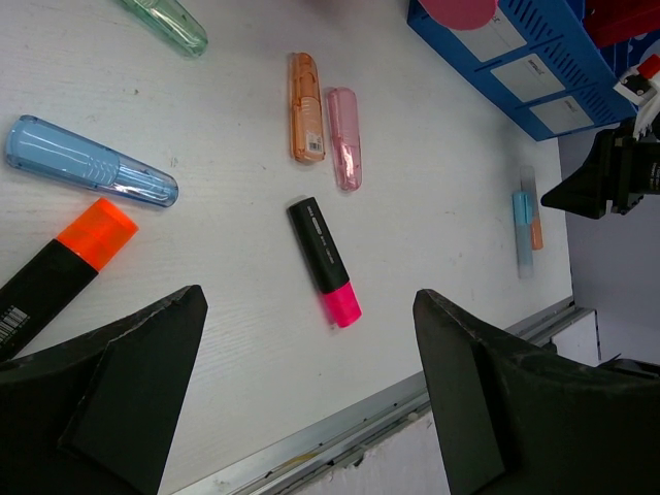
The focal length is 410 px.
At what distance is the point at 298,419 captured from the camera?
30.7 cm

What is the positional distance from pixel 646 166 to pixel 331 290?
1.238ft

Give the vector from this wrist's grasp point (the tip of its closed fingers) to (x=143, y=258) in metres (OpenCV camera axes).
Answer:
(-0.101, -0.013, 0.090)

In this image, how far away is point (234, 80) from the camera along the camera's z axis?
28.3 cm

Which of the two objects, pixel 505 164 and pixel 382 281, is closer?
pixel 382 281

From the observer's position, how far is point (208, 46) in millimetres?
272

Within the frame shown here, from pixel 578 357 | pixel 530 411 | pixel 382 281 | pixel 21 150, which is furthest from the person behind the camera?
pixel 578 357

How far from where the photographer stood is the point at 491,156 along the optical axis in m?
0.514

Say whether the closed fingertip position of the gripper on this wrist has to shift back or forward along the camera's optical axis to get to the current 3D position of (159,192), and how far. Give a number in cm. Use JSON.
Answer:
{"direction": "forward", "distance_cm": 8.7}

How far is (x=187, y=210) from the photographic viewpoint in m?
0.258

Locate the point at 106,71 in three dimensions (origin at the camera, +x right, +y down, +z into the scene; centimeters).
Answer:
(-12.4, -10.3, 23.0)

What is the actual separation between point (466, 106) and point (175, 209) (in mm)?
378

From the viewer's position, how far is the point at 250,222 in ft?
0.940

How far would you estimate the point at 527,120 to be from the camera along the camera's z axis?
54.8 cm

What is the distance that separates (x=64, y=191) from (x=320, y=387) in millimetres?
223

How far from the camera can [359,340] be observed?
13.83 inches

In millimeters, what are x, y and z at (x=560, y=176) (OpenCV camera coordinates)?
(392, -123, 660)

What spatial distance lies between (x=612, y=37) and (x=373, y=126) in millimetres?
262

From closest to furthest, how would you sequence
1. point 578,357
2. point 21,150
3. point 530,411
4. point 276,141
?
point 530,411 → point 21,150 → point 276,141 → point 578,357

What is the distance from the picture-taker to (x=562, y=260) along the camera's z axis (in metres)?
0.652

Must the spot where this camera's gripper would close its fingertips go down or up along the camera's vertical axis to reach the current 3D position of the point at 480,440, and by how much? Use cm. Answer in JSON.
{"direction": "down", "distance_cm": 2.5}

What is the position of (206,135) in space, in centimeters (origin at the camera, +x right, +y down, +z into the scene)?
(-7.7, -7.7, 26.9)

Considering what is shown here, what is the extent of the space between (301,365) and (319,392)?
0.096 feet

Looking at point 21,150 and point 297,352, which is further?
point 297,352

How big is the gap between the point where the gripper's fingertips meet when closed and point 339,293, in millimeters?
170

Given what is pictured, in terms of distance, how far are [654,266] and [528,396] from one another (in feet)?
2.545

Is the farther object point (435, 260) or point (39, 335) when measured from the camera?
point (435, 260)
